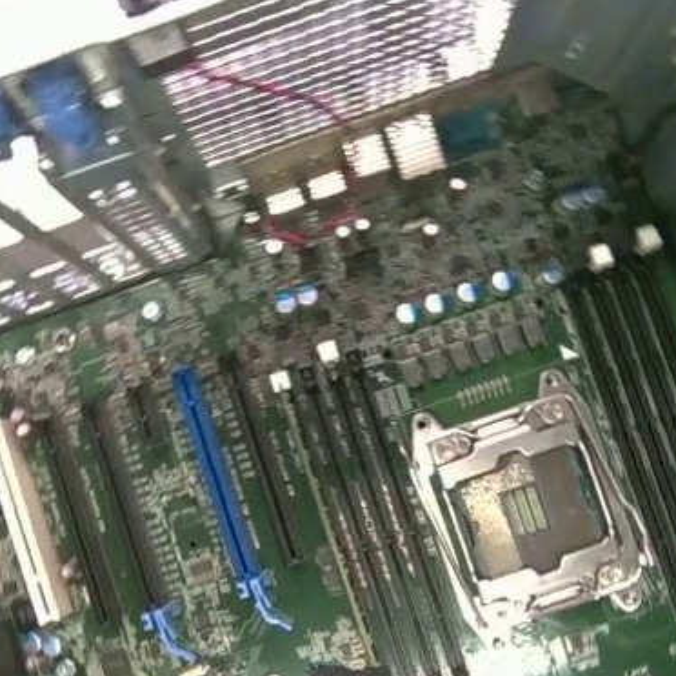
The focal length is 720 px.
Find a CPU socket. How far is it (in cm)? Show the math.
Position in the image: (538, 527)
Endpoints: (500, 414), (562, 608)
Span in pixels = √((562 - 500)² + (608 - 414)²) = 204 px
Physical span ≈ 8.2 cm
Distance from the camera = focal length · physical span / span in pixels = 720 · 8.2 / 204 = 28.9 cm
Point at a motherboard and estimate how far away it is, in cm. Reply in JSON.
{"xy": [417, 440], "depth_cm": 29.7}
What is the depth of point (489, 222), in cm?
30.1
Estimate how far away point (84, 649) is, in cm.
30.2
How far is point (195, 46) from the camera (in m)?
0.18
